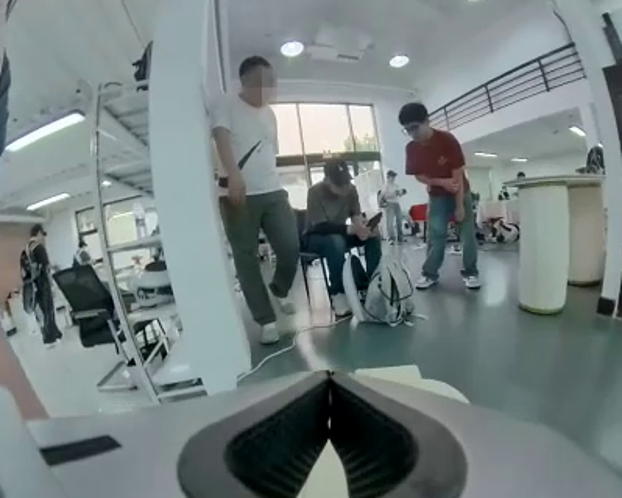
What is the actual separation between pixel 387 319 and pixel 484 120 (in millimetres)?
6347

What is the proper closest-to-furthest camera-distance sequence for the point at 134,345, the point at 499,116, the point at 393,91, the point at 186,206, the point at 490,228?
the point at 186,206 → the point at 134,345 → the point at 490,228 → the point at 499,116 → the point at 393,91

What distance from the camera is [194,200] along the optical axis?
98.6 cm

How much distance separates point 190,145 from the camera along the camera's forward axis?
96.1 cm

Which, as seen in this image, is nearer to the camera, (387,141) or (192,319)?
(192,319)

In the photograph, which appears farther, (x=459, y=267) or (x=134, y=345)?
(x=459, y=267)

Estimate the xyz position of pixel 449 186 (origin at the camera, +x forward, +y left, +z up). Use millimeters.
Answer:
(1522, -1001, 467)

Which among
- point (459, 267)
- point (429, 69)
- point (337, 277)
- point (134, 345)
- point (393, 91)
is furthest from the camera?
point (393, 91)

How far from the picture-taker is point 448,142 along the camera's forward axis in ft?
4.84

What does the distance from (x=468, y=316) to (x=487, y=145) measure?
6.78 m

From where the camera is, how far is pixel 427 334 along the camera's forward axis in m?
1.13

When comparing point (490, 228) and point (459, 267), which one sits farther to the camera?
point (490, 228)

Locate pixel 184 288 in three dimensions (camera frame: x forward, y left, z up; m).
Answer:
(0.998, 0.569, -0.170)

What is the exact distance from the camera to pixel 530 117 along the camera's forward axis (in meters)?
3.48

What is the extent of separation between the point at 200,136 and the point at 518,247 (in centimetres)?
375.3

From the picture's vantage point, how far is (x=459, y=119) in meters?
5.41

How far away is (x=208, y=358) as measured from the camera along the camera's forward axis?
1.04 meters

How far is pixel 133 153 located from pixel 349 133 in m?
7.00

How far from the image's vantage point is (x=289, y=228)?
4.656 feet

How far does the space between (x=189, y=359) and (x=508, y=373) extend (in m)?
1.85

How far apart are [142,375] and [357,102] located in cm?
824.4

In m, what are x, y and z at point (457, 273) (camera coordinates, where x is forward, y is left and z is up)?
(2.043, -1.433, -0.238)

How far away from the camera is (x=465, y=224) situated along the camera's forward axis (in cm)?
161.7
